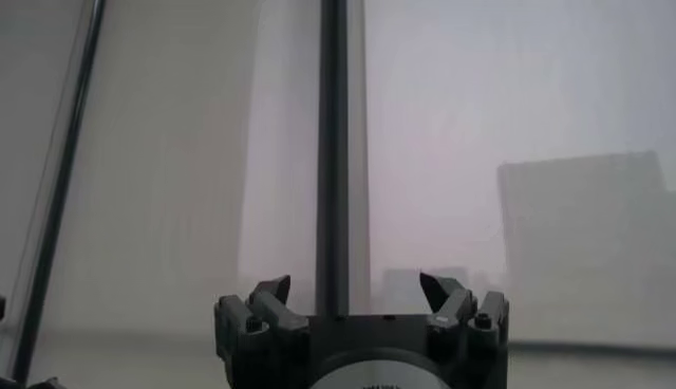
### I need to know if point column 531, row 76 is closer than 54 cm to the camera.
No

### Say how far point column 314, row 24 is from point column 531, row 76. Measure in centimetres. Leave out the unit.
75.1

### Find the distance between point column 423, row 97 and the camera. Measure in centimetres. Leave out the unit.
108.5

